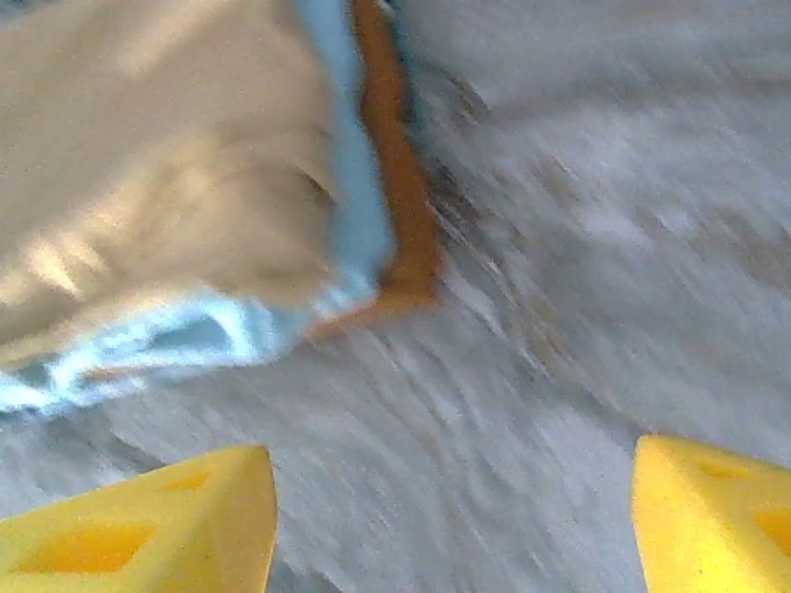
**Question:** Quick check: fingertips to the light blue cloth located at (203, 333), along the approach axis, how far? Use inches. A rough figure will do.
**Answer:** about 7 inches

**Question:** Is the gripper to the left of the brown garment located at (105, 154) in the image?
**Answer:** no

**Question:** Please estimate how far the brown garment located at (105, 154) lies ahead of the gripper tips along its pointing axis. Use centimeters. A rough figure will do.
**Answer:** about 22 centimeters

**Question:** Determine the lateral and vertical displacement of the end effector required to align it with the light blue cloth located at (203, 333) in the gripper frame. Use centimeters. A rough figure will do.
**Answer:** 11 centimeters left; 11 centimeters down

